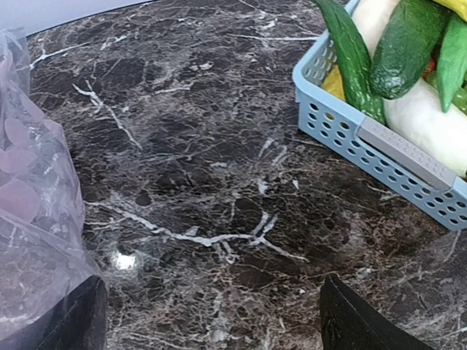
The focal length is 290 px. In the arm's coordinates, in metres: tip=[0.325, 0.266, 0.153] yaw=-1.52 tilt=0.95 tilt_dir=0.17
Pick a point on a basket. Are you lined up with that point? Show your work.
Basket: pixel (417, 172)
Spot straight below the gripper: (243, 291)
Gap right in the image ≈ 0.130 m
Gap up in the image ≈ 0.063 m
Image right, in the arm's axes = (cos(yaw), sin(yaw)) = (cos(-1.52), sin(-1.52)) = (0.051, -0.999)
Image up, in the arm's axes = (-sin(yaw), cos(yaw)) = (0.999, 0.051)
Move = gap right · image right + gap up · image up = 0.130 · (0.051, -0.999) + 0.063 · (0.999, 0.051) = (0.070, -0.127) m
New position = tip + move = (0.325, 0.266) + (0.070, -0.127) = (0.395, 0.139) m
Distance to move = √(0.070² + (-0.127)²) = 0.145 m
Lined up (within 0.02 m)? 0.145 ≥ 0.02, so no
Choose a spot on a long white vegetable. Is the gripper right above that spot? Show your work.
Long white vegetable: pixel (447, 136)
Spot straight below the gripper: (243, 291)
Gap right in the image ≈ 0.151 m
Gap up in the image ≈ 0.078 m
Image right, in the arm's axes = (cos(yaw), sin(yaw)) = (cos(-1.52), sin(-1.52)) = (0.051, -0.999)
Image up, in the arm's axes = (-sin(yaw), cos(yaw)) = (0.999, 0.051)
Move = gap right · image right + gap up · image up = 0.151 · (0.051, -0.999) + 0.078 · (0.999, 0.051) = (0.086, -0.147) m
New position = tip + move = (0.325, 0.266) + (0.086, -0.147) = (0.411, 0.119) m
Distance to move = √(0.086² + (-0.147)²) = 0.170 m
Lined up (within 0.02 m)? 0.170 ≥ 0.02, so no
